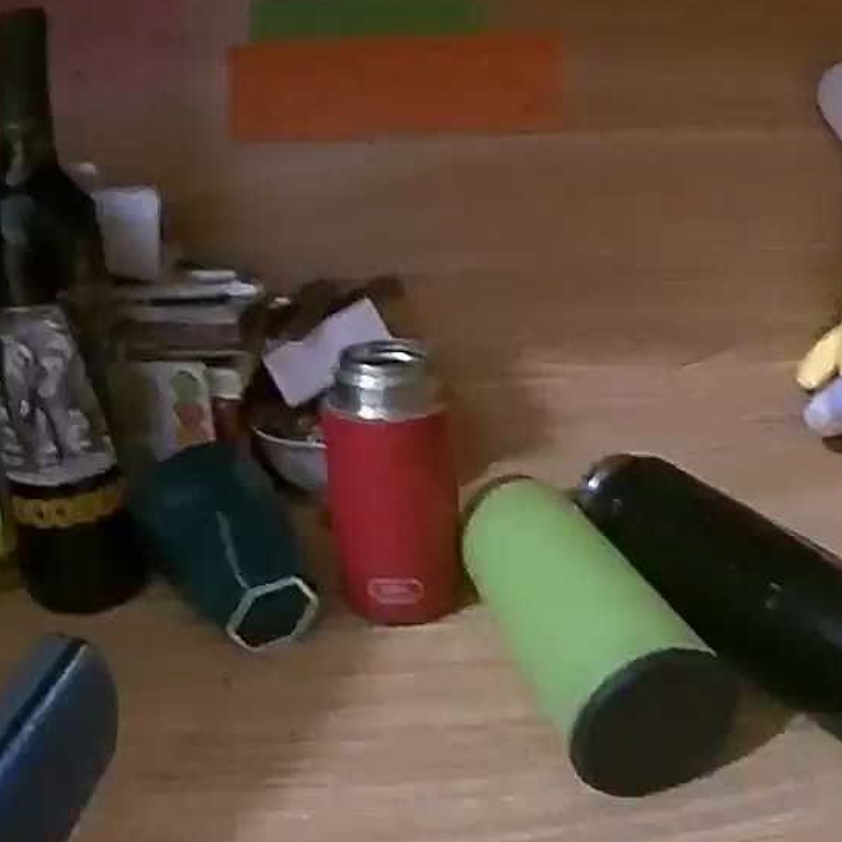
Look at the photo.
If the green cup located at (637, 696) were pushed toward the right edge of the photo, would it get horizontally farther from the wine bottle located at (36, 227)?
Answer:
yes
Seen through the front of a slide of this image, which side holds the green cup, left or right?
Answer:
right
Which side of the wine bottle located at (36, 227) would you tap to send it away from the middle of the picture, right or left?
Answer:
right
